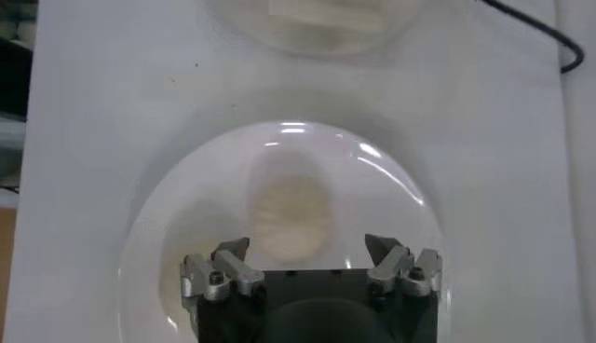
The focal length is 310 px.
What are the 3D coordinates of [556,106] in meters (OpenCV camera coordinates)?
(0.313, -0.086, 0.370)

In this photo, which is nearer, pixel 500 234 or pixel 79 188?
pixel 79 188

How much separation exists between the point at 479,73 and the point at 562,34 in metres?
0.11

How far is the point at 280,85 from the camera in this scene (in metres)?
0.33

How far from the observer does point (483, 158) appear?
0.35 metres

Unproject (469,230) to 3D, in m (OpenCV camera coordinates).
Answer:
(0.189, 0.060, 0.339)

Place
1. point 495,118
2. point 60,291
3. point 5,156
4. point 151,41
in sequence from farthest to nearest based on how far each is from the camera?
1. point 5,156
2. point 495,118
3. point 151,41
4. point 60,291

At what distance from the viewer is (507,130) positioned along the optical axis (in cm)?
35.9

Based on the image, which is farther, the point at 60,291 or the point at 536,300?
the point at 536,300

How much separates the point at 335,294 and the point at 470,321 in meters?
0.26

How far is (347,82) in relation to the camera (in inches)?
13.52

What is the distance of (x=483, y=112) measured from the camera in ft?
1.18

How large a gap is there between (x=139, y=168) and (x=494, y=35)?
1.433 ft

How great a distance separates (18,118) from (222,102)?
748 mm

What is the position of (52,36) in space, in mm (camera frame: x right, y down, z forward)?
(-254, -144, 312)

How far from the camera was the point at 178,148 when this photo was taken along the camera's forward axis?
1.032 feet

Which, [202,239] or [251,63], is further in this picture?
[251,63]

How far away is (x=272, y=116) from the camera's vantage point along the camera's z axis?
1.081 ft

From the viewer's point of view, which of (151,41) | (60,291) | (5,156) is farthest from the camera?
(5,156)

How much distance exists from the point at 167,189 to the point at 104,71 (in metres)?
0.15

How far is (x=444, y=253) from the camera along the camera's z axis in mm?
333

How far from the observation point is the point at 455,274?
13.07 inches

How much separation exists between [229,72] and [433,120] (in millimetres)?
235
